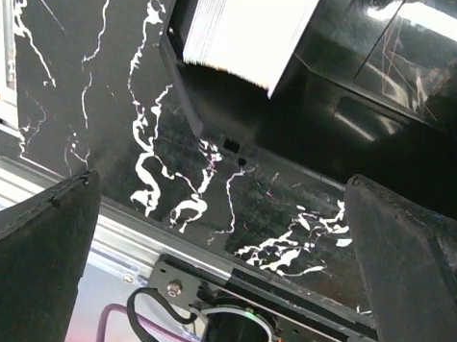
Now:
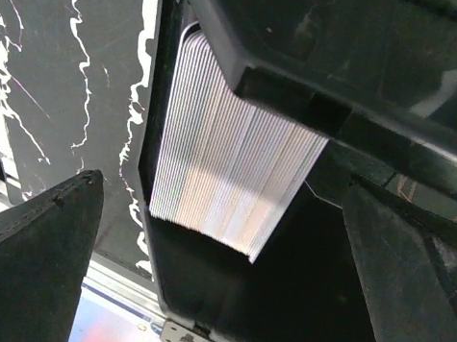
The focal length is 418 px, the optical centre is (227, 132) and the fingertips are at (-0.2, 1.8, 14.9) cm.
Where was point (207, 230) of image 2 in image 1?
[233, 67]
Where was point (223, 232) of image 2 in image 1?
[251, 62]
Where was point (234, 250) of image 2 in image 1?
[255, 86]
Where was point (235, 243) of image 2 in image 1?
[257, 78]
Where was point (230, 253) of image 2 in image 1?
[251, 91]
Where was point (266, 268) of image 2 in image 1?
[279, 112]
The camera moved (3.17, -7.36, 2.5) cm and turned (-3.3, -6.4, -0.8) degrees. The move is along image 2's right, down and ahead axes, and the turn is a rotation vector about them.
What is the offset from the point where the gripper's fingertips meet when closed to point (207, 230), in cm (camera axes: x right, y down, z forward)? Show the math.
In image 1: (233, 67)
Lens distortion: small
Without the rotation = (233, 67) rotated by (3.3, 6.4, 0.8) degrees = (281, 42)
Shift in y = 42 - 230 = -188 px
Pixels from centre = 42 - 132 = -90 px
Depth = (focal length * move down - pixels from centre * move ahead) / shift = (418 * (-7.36) - (-90) * 2.5) / (-188) = (-3076.48 - (-225)) / (-188) = -2851.48 / (-188) = 15.2 cm
Right of the camera = (x - centre x) * depth / focal length = (207 - 227) * 15.2 / 418 = -0.7 cm
Down from the camera = (y - centre y) * depth / focal length = (230 - 132) * 15.2 / 418 = 3.6 cm
From the fingertips = (right, down, depth) - fingertips = (-0.7, 3.6, 15.2) - (-0.2, 1.8, 14.9) = (-0.5, 1.8, 0.3) cm
Between the fingers? maybe
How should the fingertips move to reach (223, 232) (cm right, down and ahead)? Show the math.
In image 1: (251, 62)
Lens distortion: small
Without the rotation = (251, 62) rotated by (3.3, 6.4, 0.8) degrees = (300, 37)
Shift in y = 37 - 232 = -195 px
Pixels from centre = 37 - 132 = -95 px
Depth = (focal length * move down - pixels from centre * move ahead) / shift = (418 * (-7.36) - (-95) * 2.5) / (-195) = (-3076.48 - (-237.5)) / (-195) = -2838.98 / (-195) = 14.6 cm
Right of the camera = (x - centre x) * depth / focal length = (223 - 227) * 14.6 / 418 = -0.1 cm
Down from the camera = (y - centre y) * depth / focal length = (232 - 132) * 14.6 / 418 = 3.5 cm
From the fingertips = (right, down, depth) - fingertips = (-0.1, 3.5, 14.6) - (-0.2, 1.8, 14.9) = (0.1, 1.7, -0.3) cm
Between the fingers? yes
